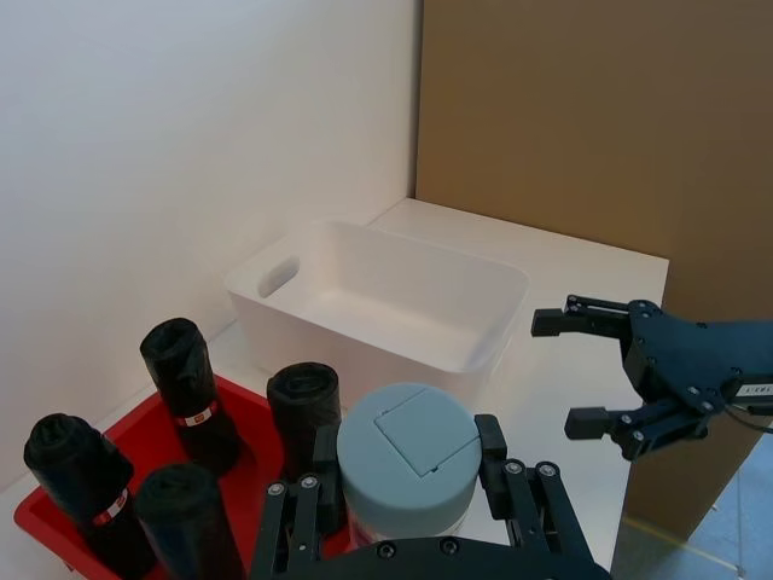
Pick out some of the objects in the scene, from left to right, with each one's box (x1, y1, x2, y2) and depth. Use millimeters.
1. red plastic tray: [14, 377, 349, 580]; 427 mm
2. black garbage bag roll: [24, 413, 156, 579]; 293 mm
3. black garbage bag roll: [136, 464, 245, 580]; 245 mm
4. black garbage bag roll: [140, 318, 242, 475]; 349 mm
5. white plastic bin: [226, 222, 528, 407]; 653 mm
6. black garbage bag roll: [267, 362, 341, 482]; 315 mm

